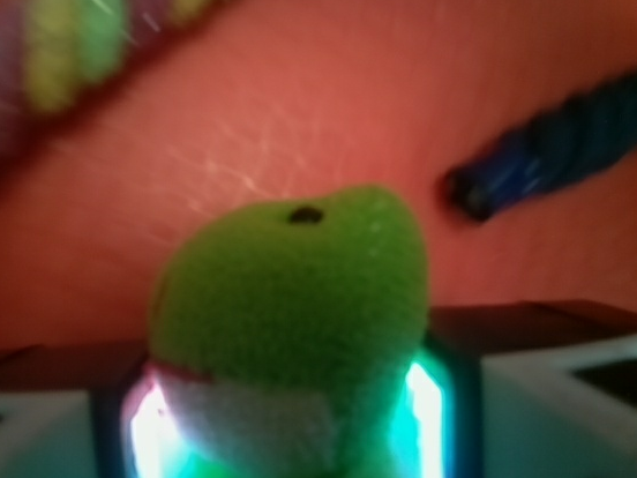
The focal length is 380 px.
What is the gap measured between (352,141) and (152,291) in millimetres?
51

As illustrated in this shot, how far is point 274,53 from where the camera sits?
77 mm

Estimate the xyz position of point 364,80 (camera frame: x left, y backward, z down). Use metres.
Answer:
(-0.010, -0.081, -0.034)

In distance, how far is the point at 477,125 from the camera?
87 millimetres

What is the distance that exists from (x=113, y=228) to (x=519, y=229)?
8.8cm

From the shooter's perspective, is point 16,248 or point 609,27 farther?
point 609,27

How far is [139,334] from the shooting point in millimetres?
73

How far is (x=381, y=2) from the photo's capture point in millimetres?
83

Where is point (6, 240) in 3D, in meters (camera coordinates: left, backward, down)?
(0.061, -0.067, 0.000)

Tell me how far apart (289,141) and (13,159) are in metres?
0.054

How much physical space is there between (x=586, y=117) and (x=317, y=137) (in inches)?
2.07

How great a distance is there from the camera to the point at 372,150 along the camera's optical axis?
0.081 m

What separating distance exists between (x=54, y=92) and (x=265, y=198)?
4.2cm

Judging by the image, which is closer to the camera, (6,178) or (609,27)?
(6,178)

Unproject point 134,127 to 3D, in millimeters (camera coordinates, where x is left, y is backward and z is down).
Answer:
(36, -71, -22)

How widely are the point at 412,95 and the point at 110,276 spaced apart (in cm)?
7.4

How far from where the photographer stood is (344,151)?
0.263 ft

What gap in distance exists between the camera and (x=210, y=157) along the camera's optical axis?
74 mm

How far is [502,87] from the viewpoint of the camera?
8.8 cm

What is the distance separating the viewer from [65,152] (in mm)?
68

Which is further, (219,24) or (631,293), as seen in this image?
(631,293)
